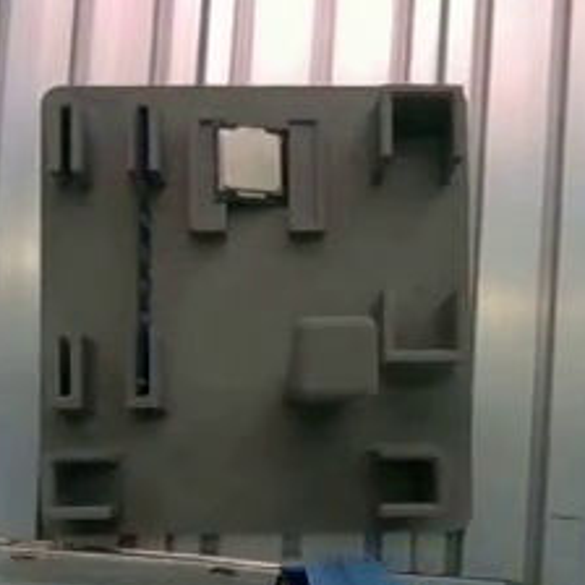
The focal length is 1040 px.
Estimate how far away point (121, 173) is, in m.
0.50
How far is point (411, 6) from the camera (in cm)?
52.2
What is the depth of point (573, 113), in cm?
51.9
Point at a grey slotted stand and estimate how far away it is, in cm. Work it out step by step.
Pixel: (259, 246)
Opposite edges: (254, 91), (258, 532)
Size in the image = √((258 − 254)² + (532 − 91)²) = 441 px
Real size ≈ 21.5 cm
Distance = focal length × real size / size in the image = 1040 × 21.5 / 441 = 50.7 cm
